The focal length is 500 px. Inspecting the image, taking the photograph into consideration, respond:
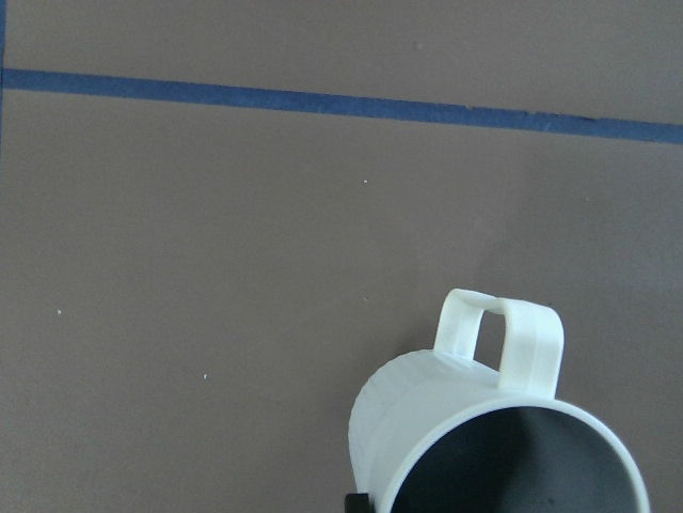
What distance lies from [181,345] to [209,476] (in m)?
0.068

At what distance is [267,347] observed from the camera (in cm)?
25.1

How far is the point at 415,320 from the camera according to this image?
254mm

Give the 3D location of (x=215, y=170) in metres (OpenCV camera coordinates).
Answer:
(-0.063, -0.044, 0.246)

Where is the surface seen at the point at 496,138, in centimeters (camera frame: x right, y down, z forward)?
(7.9, -6.1, 25.2)

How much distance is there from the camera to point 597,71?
0.831ft

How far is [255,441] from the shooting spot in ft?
0.830

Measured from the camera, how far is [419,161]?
251 mm

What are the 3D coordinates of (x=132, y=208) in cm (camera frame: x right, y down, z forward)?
(-10.3, -2.5, 24.4)

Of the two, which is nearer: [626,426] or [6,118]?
[6,118]

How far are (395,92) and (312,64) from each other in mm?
43

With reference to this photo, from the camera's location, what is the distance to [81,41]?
0.239 meters

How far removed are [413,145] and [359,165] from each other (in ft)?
0.096

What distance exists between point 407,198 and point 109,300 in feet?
0.515

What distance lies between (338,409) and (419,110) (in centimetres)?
15.7

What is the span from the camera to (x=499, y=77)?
25.1 centimetres

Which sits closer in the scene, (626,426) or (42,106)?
(42,106)

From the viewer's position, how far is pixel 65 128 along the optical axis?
0.241 meters

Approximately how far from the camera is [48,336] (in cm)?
24.5

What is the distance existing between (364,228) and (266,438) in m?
0.118
